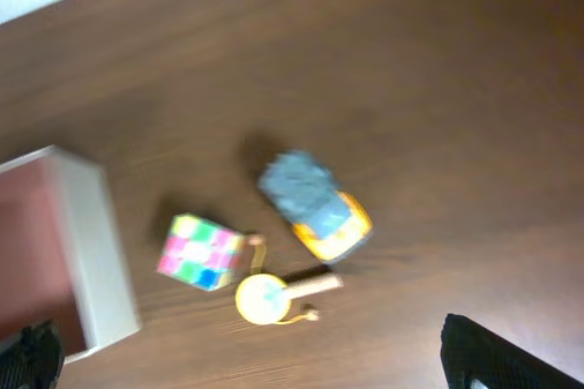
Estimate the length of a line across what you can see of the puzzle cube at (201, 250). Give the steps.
Actual size ≈ 5.8 cm
Opposite edges: (190, 283), (212, 223)
Size in pixels = √((212 − 190)² + (283 − 223)²) = 64 px
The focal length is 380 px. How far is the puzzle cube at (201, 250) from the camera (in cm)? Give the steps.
Distance from the camera = focal length × actual size ÷ size in pixels = 380 × 5.8 ÷ 64 = 34.4 cm
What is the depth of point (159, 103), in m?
0.433
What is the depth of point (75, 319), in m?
0.418
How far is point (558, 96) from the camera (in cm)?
35.9
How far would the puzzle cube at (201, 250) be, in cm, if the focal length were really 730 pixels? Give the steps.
Distance from the camera = focal length × actual size ÷ size in pixels = 730 × 5.8 ÷ 64 = 66.2 cm
